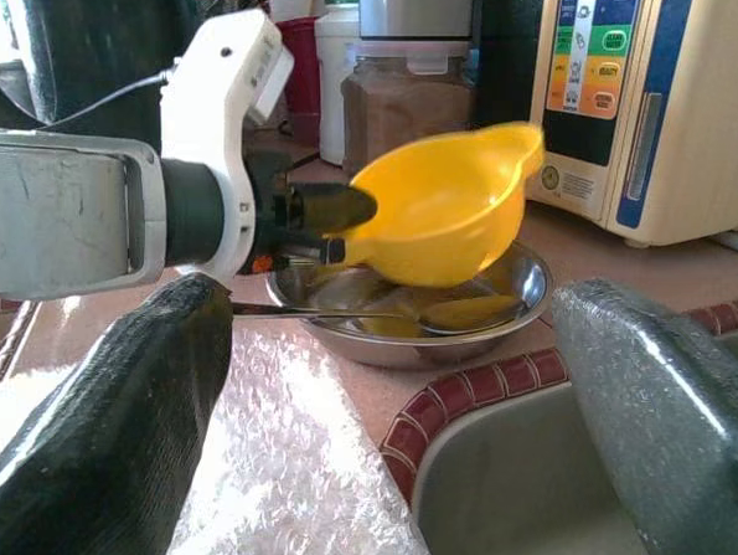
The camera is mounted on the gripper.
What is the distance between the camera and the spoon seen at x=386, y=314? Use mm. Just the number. 258
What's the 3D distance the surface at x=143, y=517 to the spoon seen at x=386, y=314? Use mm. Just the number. 201
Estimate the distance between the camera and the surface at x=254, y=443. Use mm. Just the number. 170
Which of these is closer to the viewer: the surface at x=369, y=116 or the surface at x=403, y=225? surface at x=403, y=225
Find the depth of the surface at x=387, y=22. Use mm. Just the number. 452
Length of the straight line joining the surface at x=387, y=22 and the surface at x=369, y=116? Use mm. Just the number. 86
